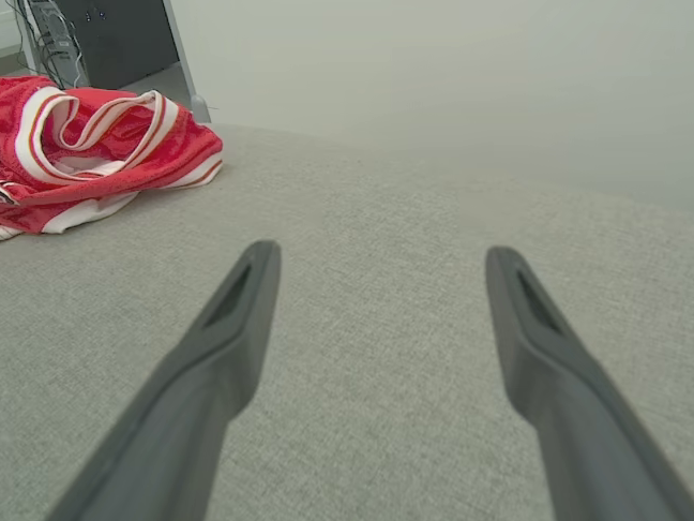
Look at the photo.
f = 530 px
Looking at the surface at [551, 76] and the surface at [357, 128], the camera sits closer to the surface at [551, 76].
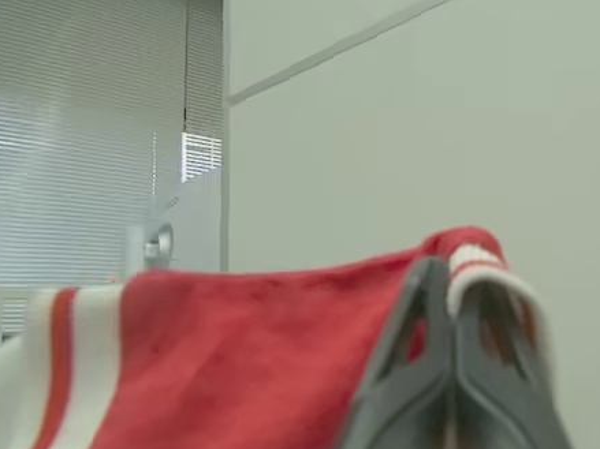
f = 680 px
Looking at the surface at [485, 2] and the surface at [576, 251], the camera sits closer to the surface at [576, 251].
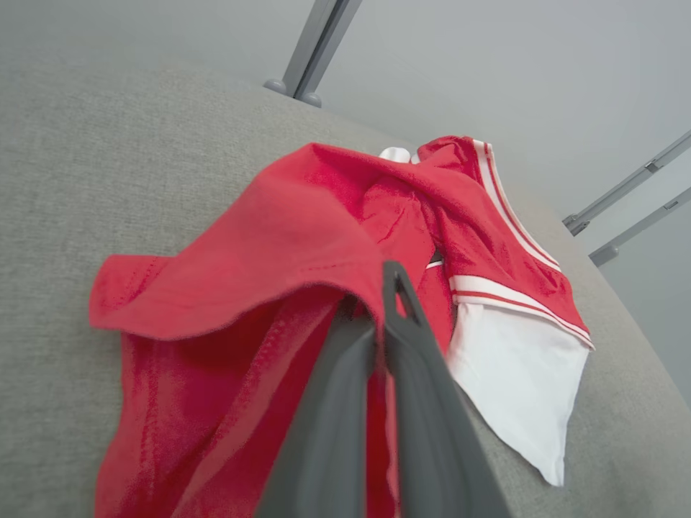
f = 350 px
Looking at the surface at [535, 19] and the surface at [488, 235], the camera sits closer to the surface at [488, 235].
